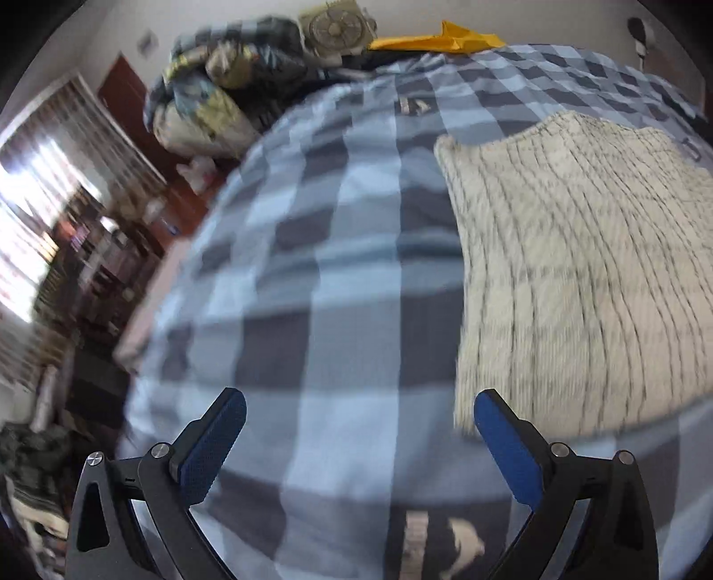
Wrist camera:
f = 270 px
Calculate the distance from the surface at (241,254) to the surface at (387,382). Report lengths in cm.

~26.1cm.

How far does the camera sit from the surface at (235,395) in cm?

~9.5cm.

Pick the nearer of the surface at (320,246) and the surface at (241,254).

The surface at (320,246).

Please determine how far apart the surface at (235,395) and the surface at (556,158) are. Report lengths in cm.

~36.0cm.

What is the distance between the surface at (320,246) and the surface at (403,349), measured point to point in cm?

~14.4cm.

